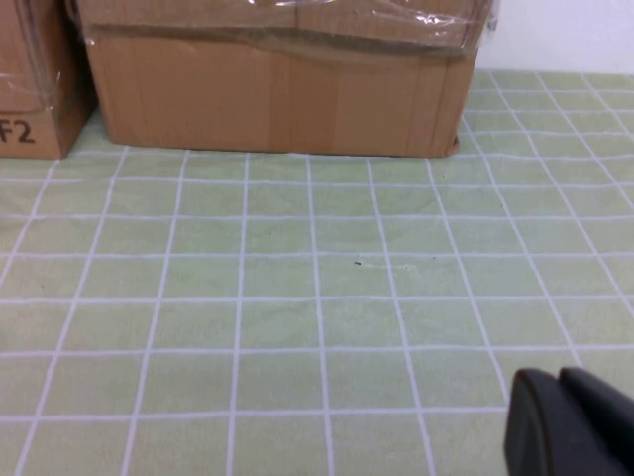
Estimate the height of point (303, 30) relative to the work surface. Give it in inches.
4 inches

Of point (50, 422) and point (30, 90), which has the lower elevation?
point (50, 422)

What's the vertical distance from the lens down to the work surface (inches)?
11 inches

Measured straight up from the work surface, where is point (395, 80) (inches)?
3 inches

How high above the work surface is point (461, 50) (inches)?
4 inches

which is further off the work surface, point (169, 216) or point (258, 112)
point (258, 112)

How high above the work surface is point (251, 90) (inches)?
2 inches

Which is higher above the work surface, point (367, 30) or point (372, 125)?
point (367, 30)

